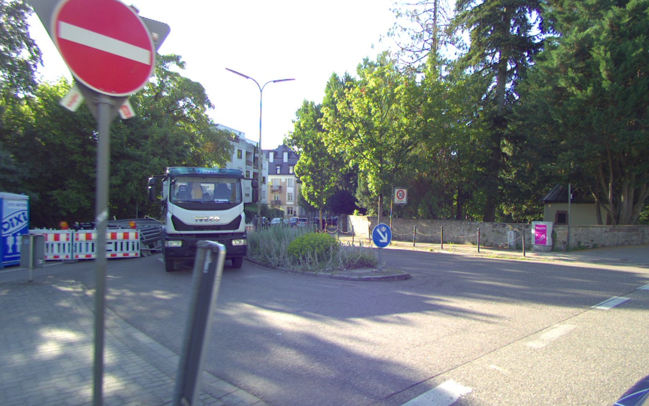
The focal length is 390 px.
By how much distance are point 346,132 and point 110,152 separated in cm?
1301

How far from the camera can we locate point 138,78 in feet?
8.04

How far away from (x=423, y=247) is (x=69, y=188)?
17802mm

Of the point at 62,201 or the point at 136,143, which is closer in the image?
the point at 62,201

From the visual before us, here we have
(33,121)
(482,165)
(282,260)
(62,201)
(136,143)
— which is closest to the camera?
(282,260)

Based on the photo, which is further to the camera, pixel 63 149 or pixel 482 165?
pixel 482 165

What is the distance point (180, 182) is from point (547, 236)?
15.0 metres

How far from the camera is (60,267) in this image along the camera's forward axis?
11.6 metres

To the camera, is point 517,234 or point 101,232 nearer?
point 101,232

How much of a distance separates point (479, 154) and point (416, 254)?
8.79 m

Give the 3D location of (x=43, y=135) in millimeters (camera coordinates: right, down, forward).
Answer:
(-12787, -2941, 17468)

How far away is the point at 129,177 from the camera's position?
1972 cm

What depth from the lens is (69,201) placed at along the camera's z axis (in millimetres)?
19219

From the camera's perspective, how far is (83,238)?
13.5 m

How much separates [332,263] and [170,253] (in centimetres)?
431

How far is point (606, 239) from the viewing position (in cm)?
1789

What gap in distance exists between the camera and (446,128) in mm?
20291

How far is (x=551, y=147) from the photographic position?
964 inches

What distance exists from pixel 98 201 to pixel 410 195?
19.3 m

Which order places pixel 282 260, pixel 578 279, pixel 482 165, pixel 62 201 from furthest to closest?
pixel 482 165 > pixel 62 201 > pixel 282 260 > pixel 578 279

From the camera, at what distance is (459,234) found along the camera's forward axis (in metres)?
21.7

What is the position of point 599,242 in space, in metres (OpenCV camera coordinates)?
(12.23, 1.69, 17.64)

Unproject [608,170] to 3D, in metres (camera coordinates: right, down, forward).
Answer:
(16.39, -1.78, 22.97)
